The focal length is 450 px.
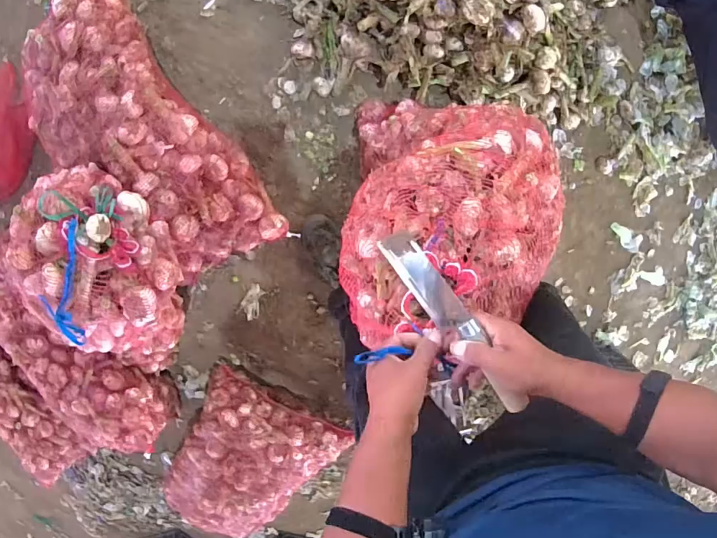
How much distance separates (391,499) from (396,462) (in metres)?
0.04

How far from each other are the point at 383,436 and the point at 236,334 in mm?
855

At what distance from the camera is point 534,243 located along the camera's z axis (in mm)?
608

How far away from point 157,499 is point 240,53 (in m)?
1.53

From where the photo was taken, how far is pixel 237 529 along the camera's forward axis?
1.27 m

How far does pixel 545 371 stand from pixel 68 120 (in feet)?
3.03

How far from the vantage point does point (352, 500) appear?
0.39 m

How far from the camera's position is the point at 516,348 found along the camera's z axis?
0.44 metres

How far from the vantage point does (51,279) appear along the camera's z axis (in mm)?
591

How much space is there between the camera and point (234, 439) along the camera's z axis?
1.08 m

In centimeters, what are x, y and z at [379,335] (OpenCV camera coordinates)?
(3.0, 9.6, 63.9)

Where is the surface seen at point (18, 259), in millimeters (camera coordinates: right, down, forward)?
(-560, -5, 573)

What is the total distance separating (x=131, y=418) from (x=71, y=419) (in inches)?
7.09

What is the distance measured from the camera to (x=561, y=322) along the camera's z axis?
27.25 inches

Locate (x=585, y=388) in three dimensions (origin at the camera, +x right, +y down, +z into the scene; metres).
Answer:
(0.224, 0.123, 0.392)

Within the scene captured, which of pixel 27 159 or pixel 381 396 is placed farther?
pixel 27 159

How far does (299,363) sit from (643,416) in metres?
1.01

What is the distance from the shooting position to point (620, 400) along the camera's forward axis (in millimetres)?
367

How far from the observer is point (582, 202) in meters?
1.15
